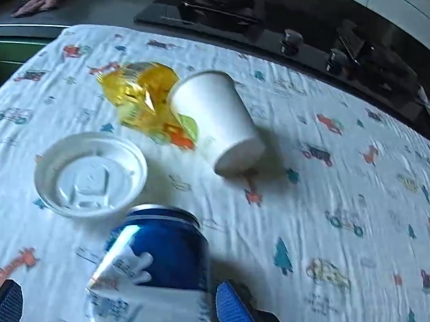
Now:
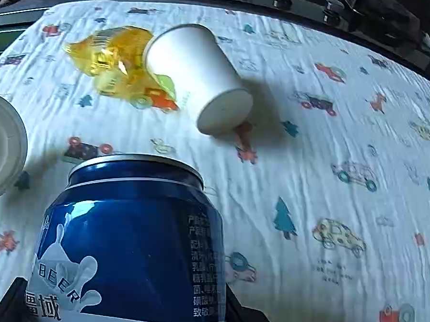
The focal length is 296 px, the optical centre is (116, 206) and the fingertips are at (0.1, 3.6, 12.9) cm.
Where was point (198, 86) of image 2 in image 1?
[220, 132]
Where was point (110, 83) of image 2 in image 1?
[131, 114]
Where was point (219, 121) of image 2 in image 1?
[233, 165]
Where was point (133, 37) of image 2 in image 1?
[159, 73]
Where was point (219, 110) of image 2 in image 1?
[235, 156]
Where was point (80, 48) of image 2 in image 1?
[110, 78]
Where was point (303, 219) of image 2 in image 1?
[299, 258]
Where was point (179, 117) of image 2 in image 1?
[194, 156]
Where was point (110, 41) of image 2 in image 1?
[140, 76]
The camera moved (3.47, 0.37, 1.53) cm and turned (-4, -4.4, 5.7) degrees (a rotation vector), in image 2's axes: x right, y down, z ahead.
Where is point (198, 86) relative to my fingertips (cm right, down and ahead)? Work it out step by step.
Match in image 1: (220, 132)
Lens distortion: significant, but it mostly cancels in the depth
Without the rotation = (220, 132) rotated by (4, 4.4, -5.7) degrees = (239, 95)
Shift in x = 239 - 198 = 41 px
Pixels from centre = 239 - 116 = 123 px
Depth = (focal length * move right - pixels from centre * move ahead) / shift = (296 * 3.47 - 123 * 1.53) / 41 = (1027.12 - 188.19) / 41 = 838.93 / 41 = 20.5 cm
Right of the camera: about 6.2 cm
Down from the camera: about -9.1 cm
From the fingertips = (right, down, depth) - fingertips = (6.2, -9.1, 20.5) - (0.1, 3.6, 12.9) = (6.1, -12.7, 7.6) cm
Between the fingers? no
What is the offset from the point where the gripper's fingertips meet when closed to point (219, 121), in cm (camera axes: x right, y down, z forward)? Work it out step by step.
Match in image 1: (233, 165)
Lens distortion: significant, but it mostly cancels in the depth
Without the rotation = (233, 165) rotated by (4, 4.4, -5.7) degrees = (256, 129)
Shift in x = 256 - 219 = 37 px
Pixels from centre = 256 - 116 = 140 px
Depth = (focal length * move right - pixels from centre * move ahead) / shift = (296 * 3.47 - 140 * 1.53) / 37 = (1027.12 - 214.2) / 37 = 812.92 / 37 = 22.0 cm
Right of the camera: about 8.2 cm
Down from the camera: about -6.8 cm
From the fingertips = (right, down, depth) - fingertips = (8.2, -6.8, 22.0) - (0.1, 3.6, 12.9) = (8.1, -10.4, 9.1) cm
Between the fingers? no
